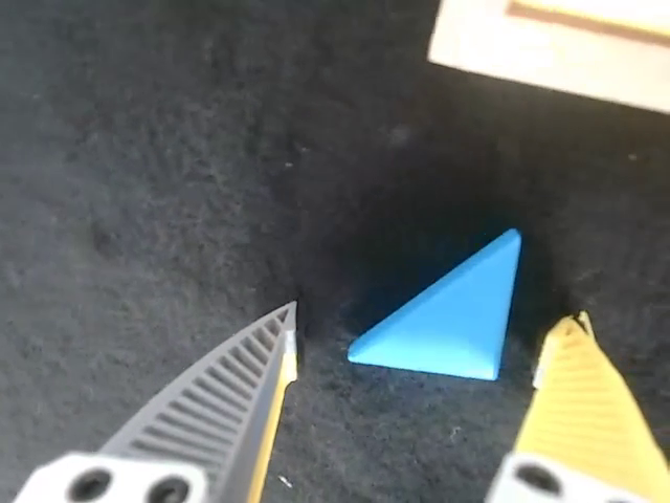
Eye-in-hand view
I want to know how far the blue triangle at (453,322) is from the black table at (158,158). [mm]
approx. 75 mm
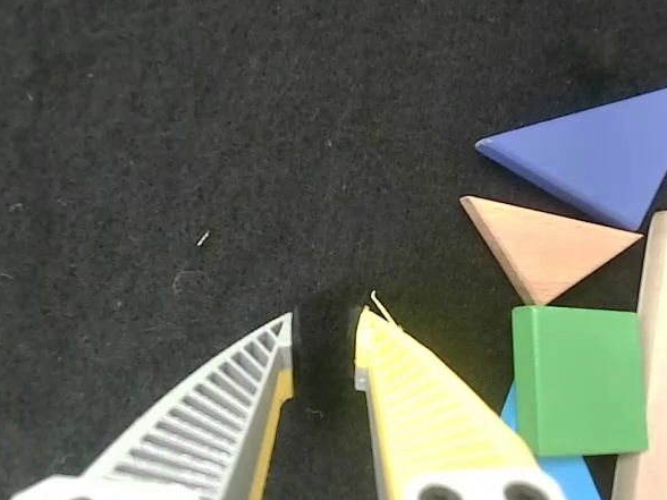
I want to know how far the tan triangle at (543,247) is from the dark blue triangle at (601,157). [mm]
approx. 30 mm
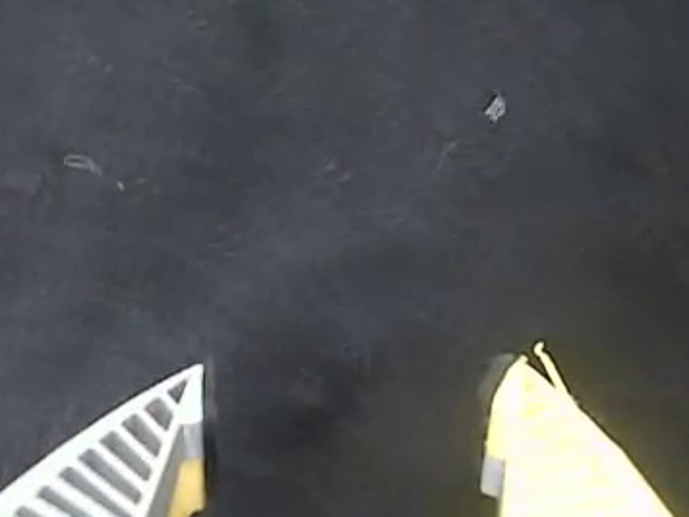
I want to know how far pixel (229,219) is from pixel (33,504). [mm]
approx. 64 mm
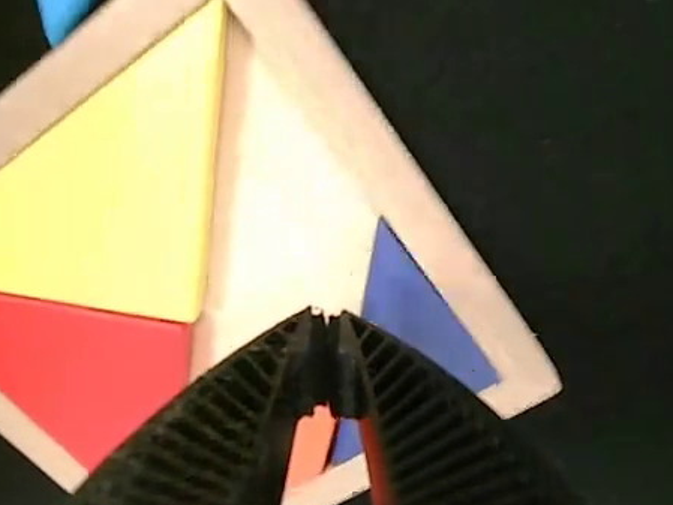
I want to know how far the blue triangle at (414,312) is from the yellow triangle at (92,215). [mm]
approx. 78 mm
